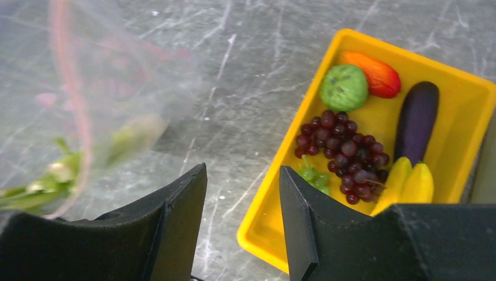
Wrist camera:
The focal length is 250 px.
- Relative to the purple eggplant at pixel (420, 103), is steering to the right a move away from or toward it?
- Toward.
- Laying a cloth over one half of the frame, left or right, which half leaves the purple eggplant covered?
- Right.
